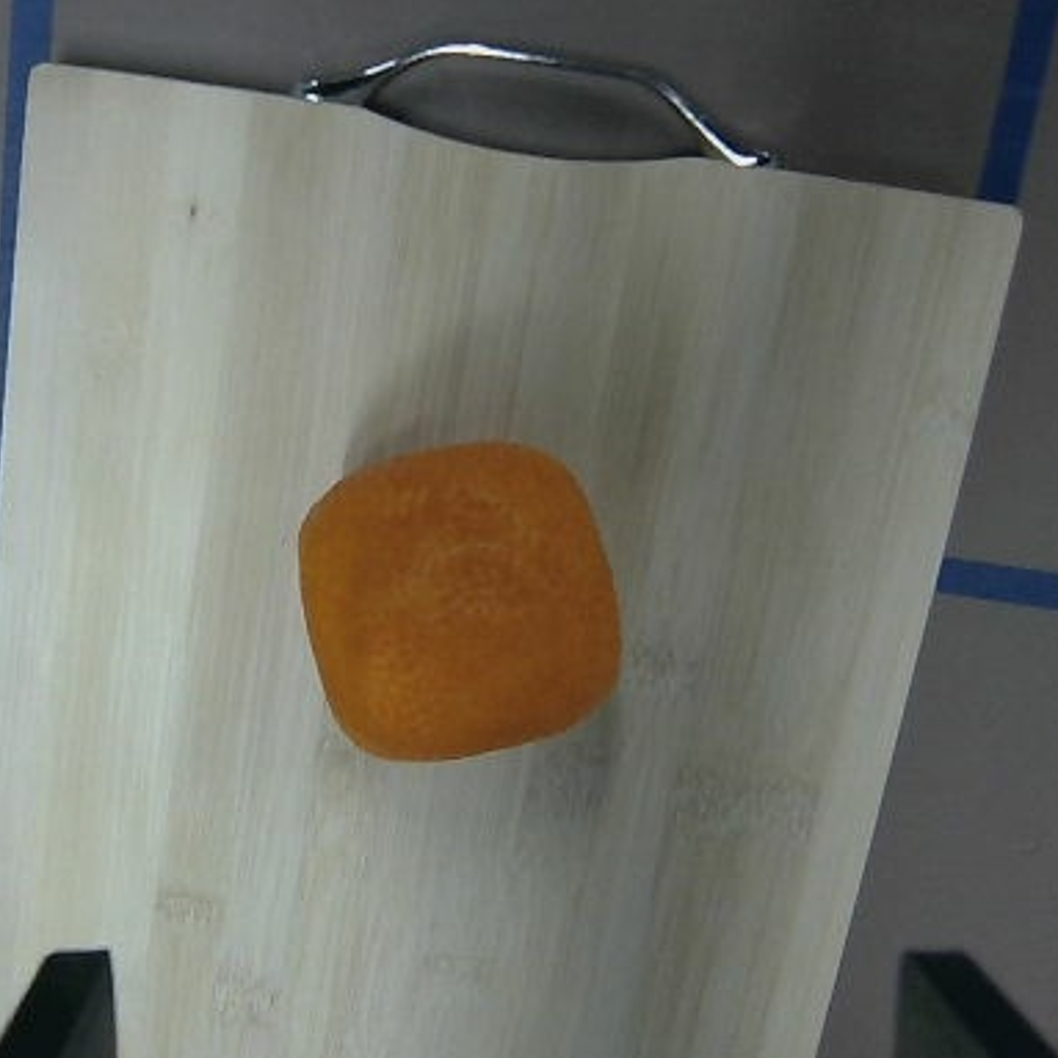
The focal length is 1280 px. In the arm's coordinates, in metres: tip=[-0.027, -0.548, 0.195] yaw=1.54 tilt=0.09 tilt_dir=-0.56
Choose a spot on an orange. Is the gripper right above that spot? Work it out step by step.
Orange: pixel (459, 592)
Where the gripper would land: (484, 706)
Gap right in the image: about -0.006 m
Gap up in the image: about 0.023 m
Image right, in the arm's axes = (cos(yaw), sin(yaw)) = (cos(1.54), sin(1.54)) = (0.031, 1.000)
Image up, in the arm's axes = (-sin(yaw), cos(yaw)) = (-1.000, 0.031)
Move = gap right * image right + gap up * image up = -0.006 * (0.031, 1.000) + 0.023 * (-1.000, 0.031) = (-0.023, -0.005) m
Goal = tip + move = (-0.027, -0.548) + (-0.023, -0.005) = (-0.050, -0.553) m
Length of the move = sqrt((-0.023)^2 + (-0.005)^2) = 0.024 m
Lined up (within 0.02 m)? 0.024 >= 0.02, so no
